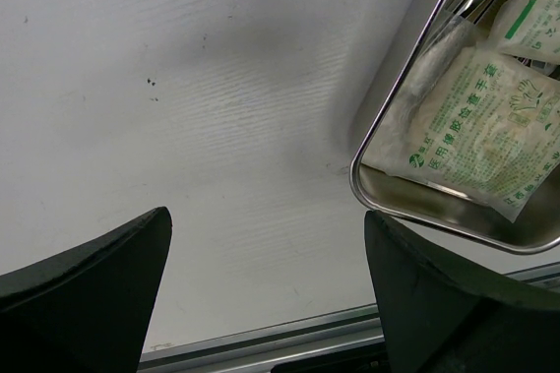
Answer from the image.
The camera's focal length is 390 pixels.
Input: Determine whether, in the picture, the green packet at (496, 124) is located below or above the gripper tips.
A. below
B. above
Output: B
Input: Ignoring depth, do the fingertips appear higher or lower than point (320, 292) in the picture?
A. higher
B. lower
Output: A
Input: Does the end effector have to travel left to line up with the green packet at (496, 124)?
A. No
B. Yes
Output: A
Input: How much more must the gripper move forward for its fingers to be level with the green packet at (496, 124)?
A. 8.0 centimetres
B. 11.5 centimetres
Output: A
